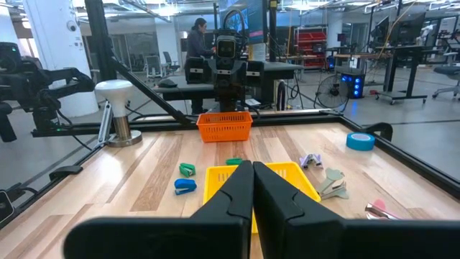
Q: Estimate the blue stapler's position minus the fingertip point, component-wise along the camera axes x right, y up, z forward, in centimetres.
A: [-9.3, -7.8, 31.0]
